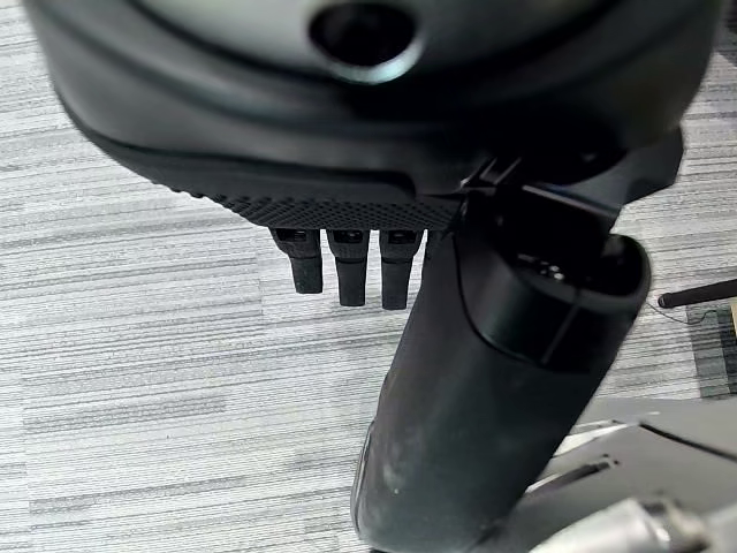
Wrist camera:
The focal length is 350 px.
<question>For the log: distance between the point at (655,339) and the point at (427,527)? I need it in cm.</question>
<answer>Roughly 59.6 centimeters.</answer>
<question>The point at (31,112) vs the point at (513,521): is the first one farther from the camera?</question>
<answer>Yes</answer>
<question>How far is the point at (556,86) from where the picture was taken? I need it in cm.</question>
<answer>Close to 4.6 centimeters.</answer>
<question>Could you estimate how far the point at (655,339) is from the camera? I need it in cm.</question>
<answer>Roughly 54.2 centimeters from the viewpoint.</answer>
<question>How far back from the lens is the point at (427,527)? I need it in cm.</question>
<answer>Maybe 10.4 centimeters.</answer>
